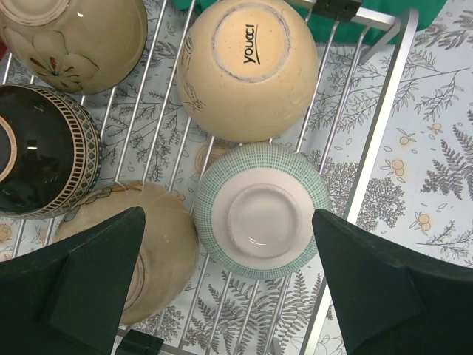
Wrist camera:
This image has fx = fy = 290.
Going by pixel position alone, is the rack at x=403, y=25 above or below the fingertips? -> In the photo, the rack at x=403, y=25 is above the fingertips.
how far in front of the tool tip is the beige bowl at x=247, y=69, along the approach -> It's 8.3 centimetres.
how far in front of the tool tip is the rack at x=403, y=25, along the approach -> It's 11.7 centimetres.
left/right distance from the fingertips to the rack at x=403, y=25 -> It comes to 11.4 centimetres to the right.
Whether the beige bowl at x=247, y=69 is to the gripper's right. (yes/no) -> Yes.
